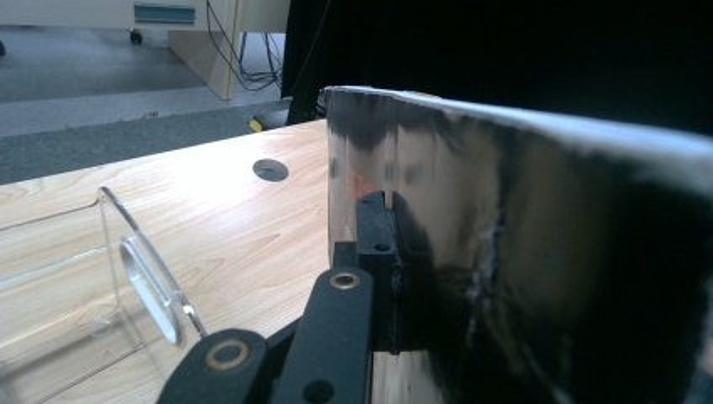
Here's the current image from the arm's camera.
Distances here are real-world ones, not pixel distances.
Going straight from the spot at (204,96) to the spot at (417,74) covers ninety-eight centimetres.
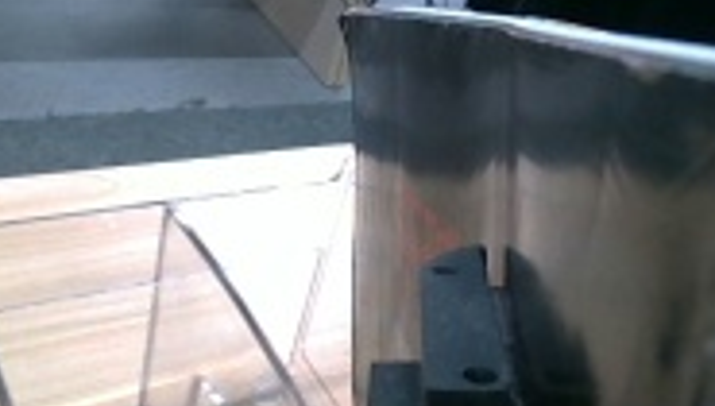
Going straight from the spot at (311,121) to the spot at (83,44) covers fifty-one centimetres.
